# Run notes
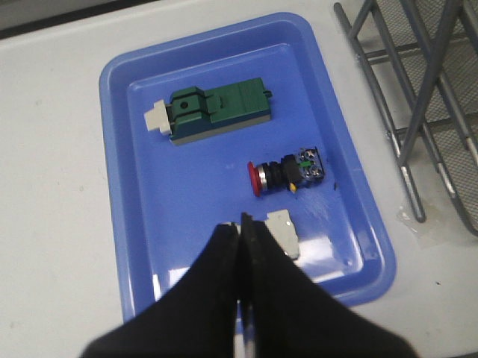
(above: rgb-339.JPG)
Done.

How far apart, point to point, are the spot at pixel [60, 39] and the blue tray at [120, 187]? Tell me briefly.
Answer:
Roughly 25.6 cm in a straight line.
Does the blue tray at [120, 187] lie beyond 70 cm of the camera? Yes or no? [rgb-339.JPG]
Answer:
No.
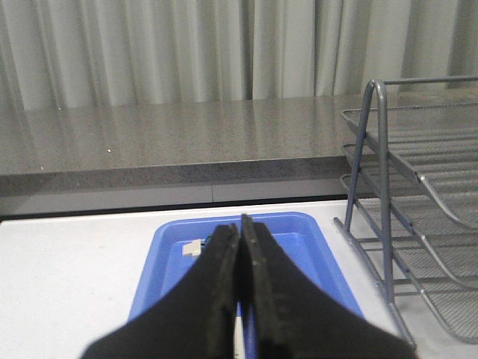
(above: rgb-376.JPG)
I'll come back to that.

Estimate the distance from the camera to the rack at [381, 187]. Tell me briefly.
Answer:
42.5 cm from the camera.
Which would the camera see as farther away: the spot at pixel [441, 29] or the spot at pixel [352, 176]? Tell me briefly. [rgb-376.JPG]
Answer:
The spot at pixel [441, 29] is more distant.
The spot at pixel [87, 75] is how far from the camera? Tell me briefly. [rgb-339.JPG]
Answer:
The depth is 48.3 cm.
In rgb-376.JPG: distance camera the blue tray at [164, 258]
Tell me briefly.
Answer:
55.5 cm or so.
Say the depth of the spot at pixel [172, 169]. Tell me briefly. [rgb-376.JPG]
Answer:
The depth is 69.7 cm.
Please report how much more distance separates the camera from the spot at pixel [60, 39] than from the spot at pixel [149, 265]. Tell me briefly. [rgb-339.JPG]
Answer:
Roughly 12.2 cm farther from the camera.
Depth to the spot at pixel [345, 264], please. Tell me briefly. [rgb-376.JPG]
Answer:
That's 54.0 cm.
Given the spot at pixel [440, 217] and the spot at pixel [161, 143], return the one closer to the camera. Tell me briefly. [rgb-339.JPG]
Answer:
The spot at pixel [440, 217] is nearer.
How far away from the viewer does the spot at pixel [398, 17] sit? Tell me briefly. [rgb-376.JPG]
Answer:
About 115.3 cm.
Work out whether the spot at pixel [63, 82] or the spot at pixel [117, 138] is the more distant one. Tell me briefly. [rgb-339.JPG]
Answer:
The spot at pixel [63, 82], it's more distant.
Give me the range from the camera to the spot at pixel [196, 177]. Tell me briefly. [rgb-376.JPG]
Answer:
Looks like 70.7 cm.
